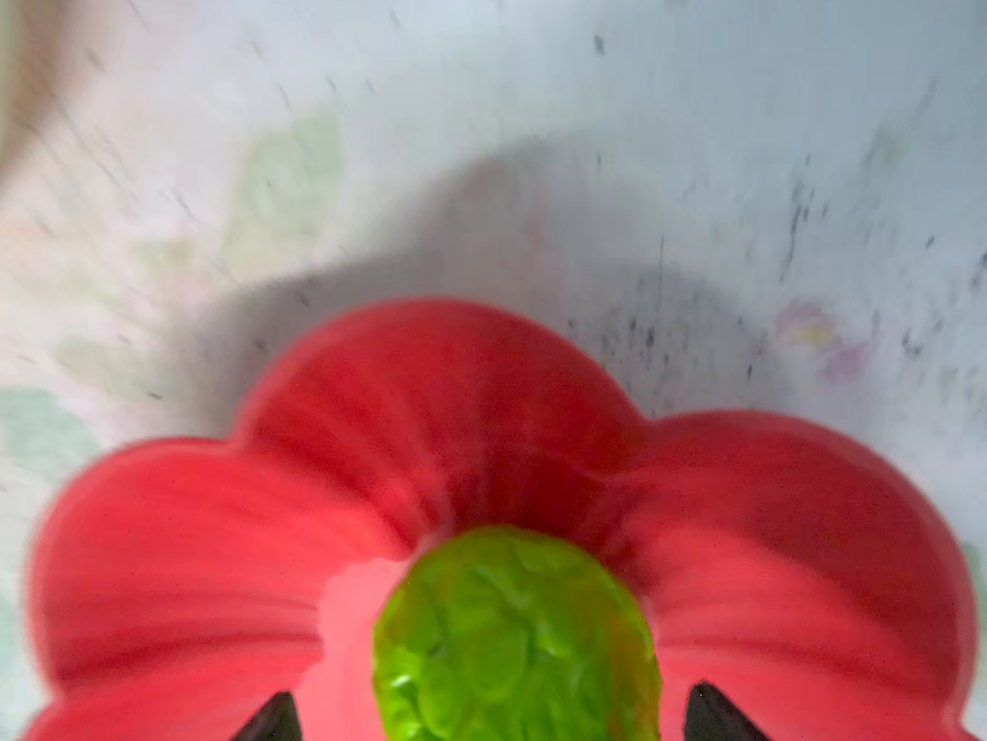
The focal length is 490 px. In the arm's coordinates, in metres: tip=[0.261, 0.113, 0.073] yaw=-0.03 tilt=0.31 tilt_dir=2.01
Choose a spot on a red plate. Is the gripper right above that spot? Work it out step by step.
Red plate: pixel (435, 385)
Going straight down, the gripper lands at: (484, 704)
Offset right in the image ≈ -0.016 m
Offset up in the image ≈ 0.055 m
Image right, in the arm's axes = (cos(yaw), sin(yaw)) = (cos(-0.03), sin(-0.03)) = (1.000, -0.030)
Image up, in the arm's axes = (-sin(yaw), cos(yaw)) = (0.030, 1.000)
Move = offset right × image right + offset up × image up = -0.016 × (1.000, -0.030) + 0.055 × (0.030, 1.000) = (-0.014, 0.055) m
Target = tip + move = (0.261, 0.113) + (-0.014, 0.055) = (0.247, 0.168) m
Length of the move = √((-0.014)² + 0.055²) = 0.057 m
Lined up (within 0.02 m)? 0.057 ≥ 0.02, so no
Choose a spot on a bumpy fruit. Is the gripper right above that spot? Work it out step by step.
Bumpy fruit: pixel (518, 679)
Going straight down, the gripper lands at: (484, 704)
Offset right in the image ≈ 0.006 m
Offset up in the image ≈ 0.003 m
Image right, in the arm's axes = (cos(yaw), sin(yaw)) = (cos(-0.03), sin(-0.03)) = (1.000, -0.030)
Image up, in the arm's axes = (-sin(yaw), cos(yaw)) = (0.030, 1.000)
Move = offset right × image right + offset up × image up = 0.006 × (1.000, -0.030) + 0.003 × (0.030, 1.000) = (0.006, 0.003) m
Target = tip + move = (0.261, 0.113) + (0.006, 0.003) = (0.267, 0.116) m
Length of the move = √(0.006² + 0.003²) = 0.007 m
Lined up (within 0.02 m)? 0.007 < 0.02, so yes
